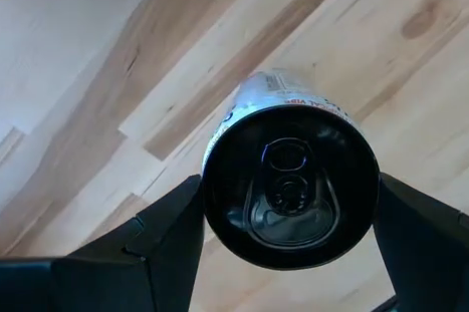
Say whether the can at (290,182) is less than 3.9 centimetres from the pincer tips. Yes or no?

yes

